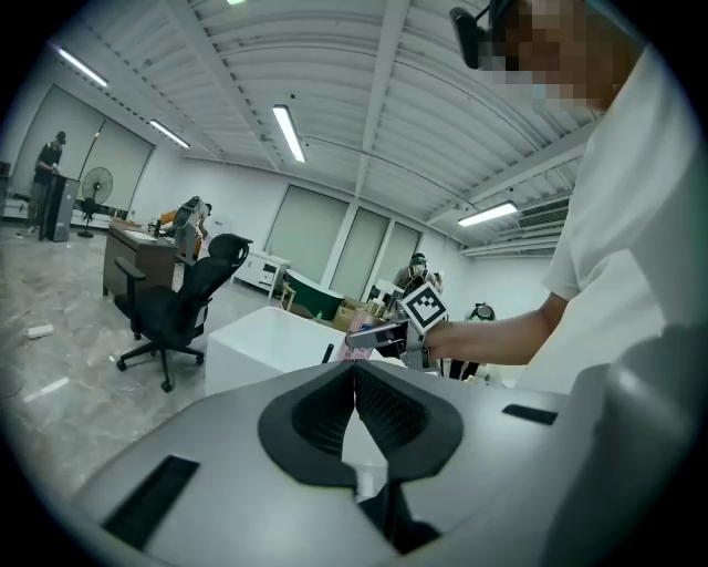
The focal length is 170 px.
Q: Could you estimate how far point (x=333, y=323) is from the camera?
A: It's about 2.66 metres away.
Q: At what distance from the camera does point (x=292, y=141) appear?
A: The camera is 1.82 metres from point (x=292, y=141).
Q: Guess how far point (x=361, y=183) is from the lens.
A: Approximately 2.85 metres.
Q: How far is point (x=392, y=271) from me, looking through this camera?
A: It's 3.74 metres away.
Q: What depth does the camera see point (x=376, y=195) at?
A: About 3.37 metres.
Q: Where along the depth axis is point (x=351, y=286), counting from the camera?
A: I'd say 3.73 metres.
Q: Find the distance between point (x=352, y=340) and the camera.
A: Around 0.30 metres.
Q: Point (x=361, y=183) is how far from point (x=333, y=323)?
A: I get 2.58 metres.
